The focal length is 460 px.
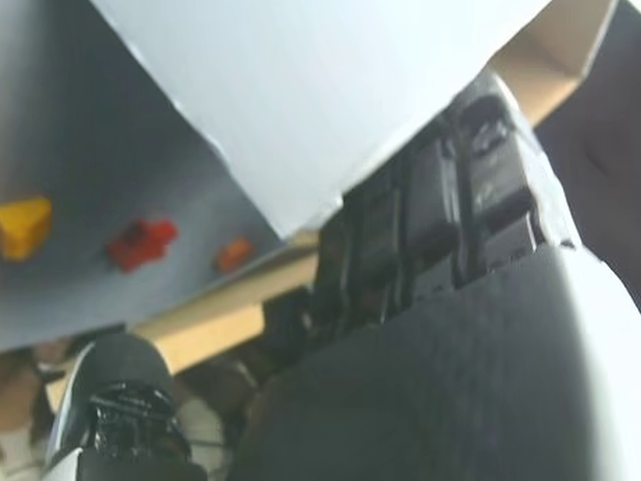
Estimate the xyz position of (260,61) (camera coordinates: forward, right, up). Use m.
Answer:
(0.147, -0.019, 0.057)

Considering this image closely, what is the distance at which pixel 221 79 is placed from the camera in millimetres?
154

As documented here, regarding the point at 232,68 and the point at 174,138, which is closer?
the point at 232,68

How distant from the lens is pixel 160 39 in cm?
16.5

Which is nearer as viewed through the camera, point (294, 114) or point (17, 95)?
point (294, 114)

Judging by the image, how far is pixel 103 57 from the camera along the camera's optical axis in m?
0.25

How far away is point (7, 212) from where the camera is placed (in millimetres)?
293

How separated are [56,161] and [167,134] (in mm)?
74

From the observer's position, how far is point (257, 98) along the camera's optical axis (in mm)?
148

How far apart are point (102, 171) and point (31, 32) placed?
0.12 metres

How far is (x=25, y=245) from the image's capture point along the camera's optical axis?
0.30 m

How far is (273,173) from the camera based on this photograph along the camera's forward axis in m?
0.15

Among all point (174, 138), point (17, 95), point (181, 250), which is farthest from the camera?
point (181, 250)

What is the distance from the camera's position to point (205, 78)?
157mm

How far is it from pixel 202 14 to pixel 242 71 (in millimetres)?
26

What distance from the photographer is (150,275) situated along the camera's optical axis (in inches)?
19.90

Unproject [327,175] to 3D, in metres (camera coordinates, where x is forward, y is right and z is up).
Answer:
(0.139, 0.002, 0.020)

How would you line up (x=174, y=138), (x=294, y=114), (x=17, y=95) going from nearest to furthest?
(x=294, y=114), (x=17, y=95), (x=174, y=138)

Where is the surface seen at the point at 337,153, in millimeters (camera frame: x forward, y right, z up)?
(137, 5, 26)

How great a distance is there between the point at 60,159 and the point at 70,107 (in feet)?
0.14

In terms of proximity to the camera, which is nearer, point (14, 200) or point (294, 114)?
point (294, 114)

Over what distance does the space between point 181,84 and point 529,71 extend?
22.2 cm

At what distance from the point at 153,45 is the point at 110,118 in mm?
144
